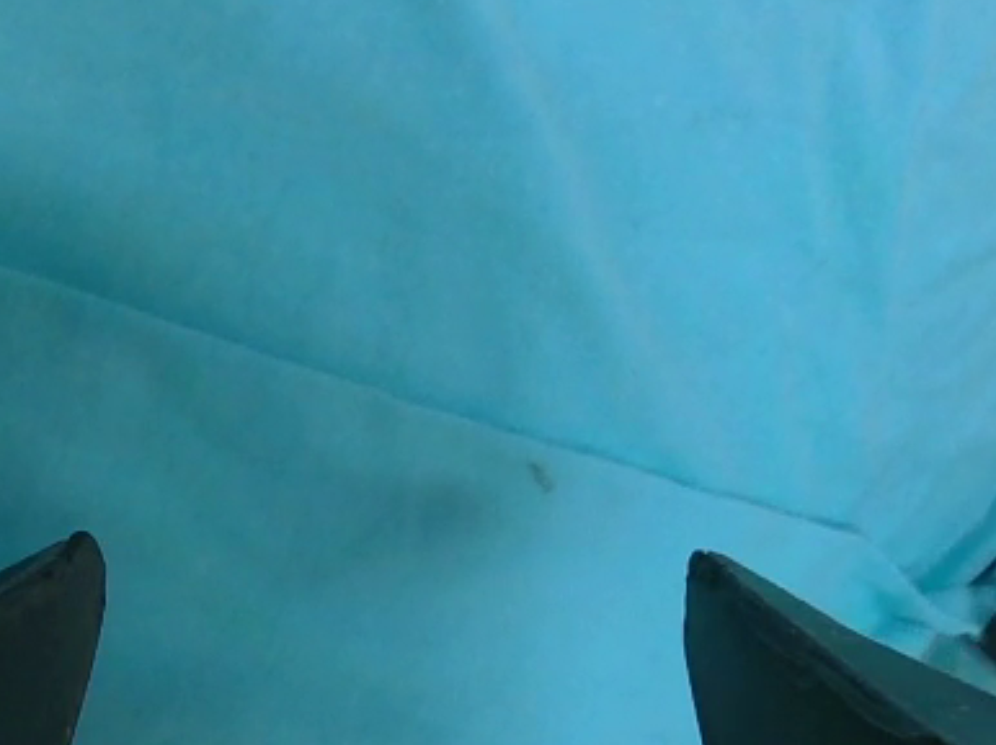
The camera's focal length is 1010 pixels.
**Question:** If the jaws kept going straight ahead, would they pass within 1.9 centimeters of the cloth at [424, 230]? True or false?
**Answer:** True

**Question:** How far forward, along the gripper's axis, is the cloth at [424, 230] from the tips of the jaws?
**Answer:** 70 millimeters or so.

